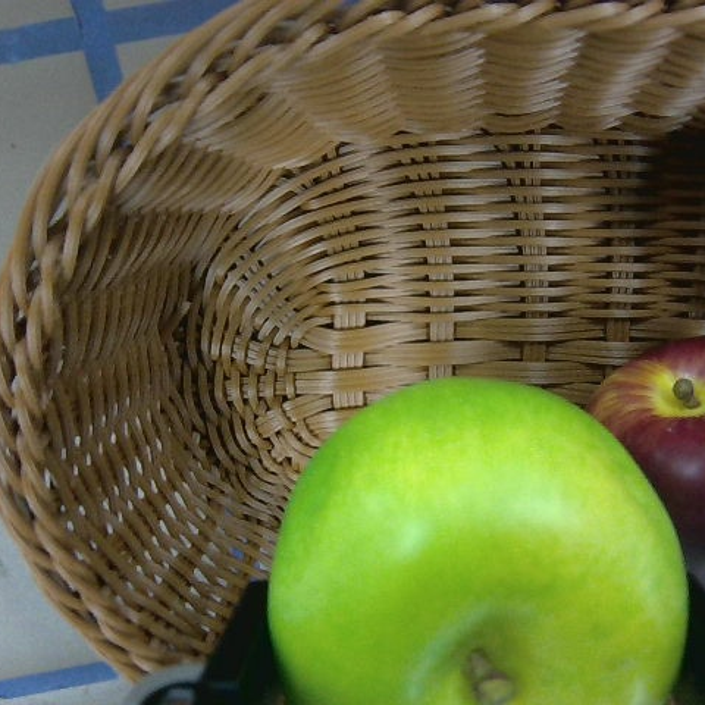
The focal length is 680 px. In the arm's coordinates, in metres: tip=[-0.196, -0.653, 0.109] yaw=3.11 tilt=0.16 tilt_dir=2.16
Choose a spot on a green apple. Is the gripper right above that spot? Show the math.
Green apple: at (478, 551)
Where the gripper would land: (466, 600)
Offset right in the image ≈ -0.002 m
Offset up in the image ≈ 0.027 m
Image right, in the arm's axes = (cos(yaw), sin(yaw)) = (cos(3.11), sin(3.11)) = (-1.000, 0.032)
Image up, in the arm's axes = (-sin(yaw), cos(yaw)) = (-0.032, -1.000)
Move = offset right * image right + offset up * image up = -0.002 * (-1.000, 0.032) + 0.027 * (-0.032, -1.000) = (0.001, -0.027) m
Target = tip + move = (-0.196, -0.653) + (0.001, -0.027) = (-0.195, -0.680) m
Distance to move = sqrt(0.001^2 + (-0.027)^2) = 0.027 m
Lined up (within 0.02 m)? 0.027 >= 0.02, so no
